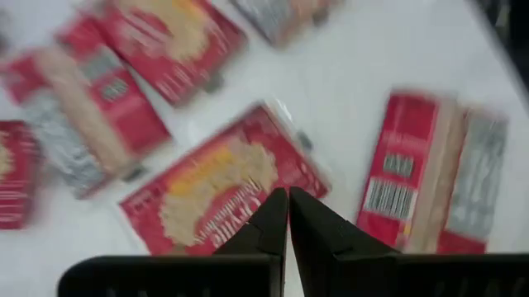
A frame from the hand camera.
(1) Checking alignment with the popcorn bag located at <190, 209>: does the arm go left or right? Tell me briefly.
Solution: Left, I think.
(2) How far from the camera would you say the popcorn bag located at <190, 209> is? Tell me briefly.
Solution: I'd say 23cm.
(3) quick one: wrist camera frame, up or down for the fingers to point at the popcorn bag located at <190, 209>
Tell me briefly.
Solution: Should be down.
